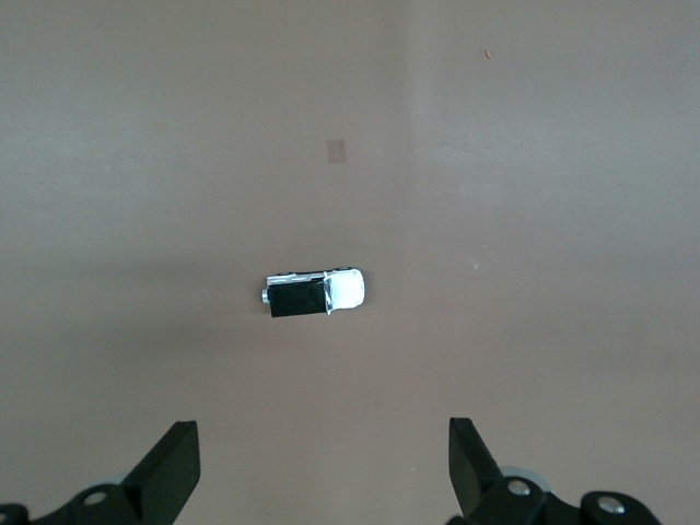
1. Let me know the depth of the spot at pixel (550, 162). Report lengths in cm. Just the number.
56.8
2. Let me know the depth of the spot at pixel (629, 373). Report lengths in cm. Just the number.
62.7
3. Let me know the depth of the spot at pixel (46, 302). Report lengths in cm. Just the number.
56.7
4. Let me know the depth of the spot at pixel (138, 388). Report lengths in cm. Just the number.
59.5
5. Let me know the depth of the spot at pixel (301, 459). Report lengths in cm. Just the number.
62.7
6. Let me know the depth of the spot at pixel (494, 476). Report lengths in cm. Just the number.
11.2
